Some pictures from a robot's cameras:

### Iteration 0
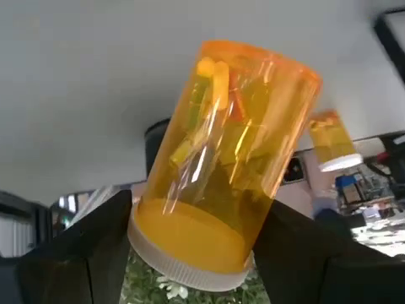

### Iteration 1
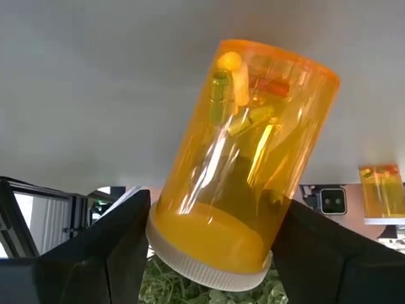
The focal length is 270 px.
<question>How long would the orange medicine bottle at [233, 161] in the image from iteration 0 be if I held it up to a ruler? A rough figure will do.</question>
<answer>67 mm</answer>
